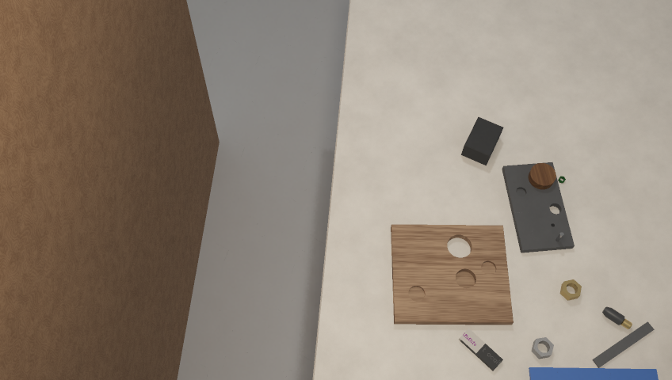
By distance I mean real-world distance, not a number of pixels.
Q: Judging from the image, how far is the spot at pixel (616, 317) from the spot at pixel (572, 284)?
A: 7.4 cm
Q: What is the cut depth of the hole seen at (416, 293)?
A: 0.5 cm
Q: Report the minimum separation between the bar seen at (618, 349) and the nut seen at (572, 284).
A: 8.0 cm
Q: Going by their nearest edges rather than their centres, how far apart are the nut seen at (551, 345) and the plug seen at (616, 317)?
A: 9.3 cm
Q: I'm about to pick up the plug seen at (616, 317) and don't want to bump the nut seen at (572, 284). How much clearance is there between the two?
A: 3.8 cm
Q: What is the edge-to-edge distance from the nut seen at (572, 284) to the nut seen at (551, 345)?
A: 7.2 cm
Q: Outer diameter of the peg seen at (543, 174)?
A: 4.0 cm
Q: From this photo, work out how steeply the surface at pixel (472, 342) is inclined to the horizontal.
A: 1°
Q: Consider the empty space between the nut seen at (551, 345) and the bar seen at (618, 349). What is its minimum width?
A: 5.8 cm
